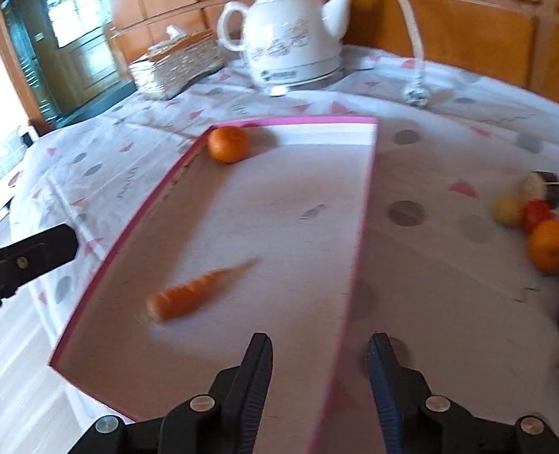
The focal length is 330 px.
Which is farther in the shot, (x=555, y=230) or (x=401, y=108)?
(x=401, y=108)

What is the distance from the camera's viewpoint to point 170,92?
0.589 metres

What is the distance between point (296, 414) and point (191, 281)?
0.391 feet

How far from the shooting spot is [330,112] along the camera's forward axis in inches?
14.33

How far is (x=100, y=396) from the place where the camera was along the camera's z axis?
17.8 cm

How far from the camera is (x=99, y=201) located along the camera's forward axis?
1.190ft

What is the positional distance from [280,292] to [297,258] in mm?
29

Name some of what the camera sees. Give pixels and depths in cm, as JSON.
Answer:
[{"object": "orange", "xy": [229, 143], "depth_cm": 31.8}, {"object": "small carrot", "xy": [195, 294], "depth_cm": 21.6}, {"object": "pink-rimmed tray", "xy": [273, 213], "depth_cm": 26.5}]

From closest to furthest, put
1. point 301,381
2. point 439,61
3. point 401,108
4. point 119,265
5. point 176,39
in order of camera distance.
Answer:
1. point 301,381
2. point 119,265
3. point 401,108
4. point 439,61
5. point 176,39

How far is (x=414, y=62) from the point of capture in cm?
41.4

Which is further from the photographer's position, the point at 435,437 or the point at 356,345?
the point at 356,345

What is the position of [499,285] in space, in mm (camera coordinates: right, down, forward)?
(147, 38, 181)

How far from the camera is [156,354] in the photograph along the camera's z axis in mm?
194

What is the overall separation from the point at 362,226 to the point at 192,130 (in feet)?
1.068

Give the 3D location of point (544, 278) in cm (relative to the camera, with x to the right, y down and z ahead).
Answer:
(19.0, 3.4, 17.4)

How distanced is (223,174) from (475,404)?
29.1 centimetres

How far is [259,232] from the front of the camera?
0.253 m

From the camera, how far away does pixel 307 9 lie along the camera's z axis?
1.256ft
